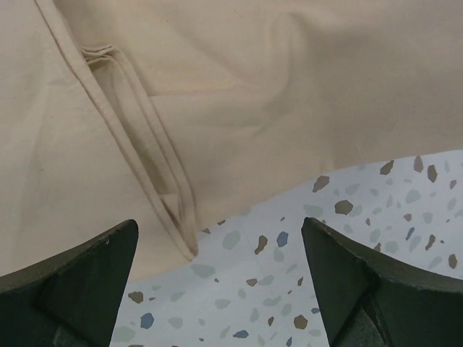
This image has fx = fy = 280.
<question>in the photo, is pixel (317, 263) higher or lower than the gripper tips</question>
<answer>lower</answer>
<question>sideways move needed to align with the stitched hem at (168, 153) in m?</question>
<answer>left 0.042</answer>
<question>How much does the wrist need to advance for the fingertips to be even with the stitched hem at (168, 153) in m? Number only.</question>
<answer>0.073</answer>
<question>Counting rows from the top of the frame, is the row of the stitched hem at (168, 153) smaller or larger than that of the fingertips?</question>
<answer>smaller</answer>
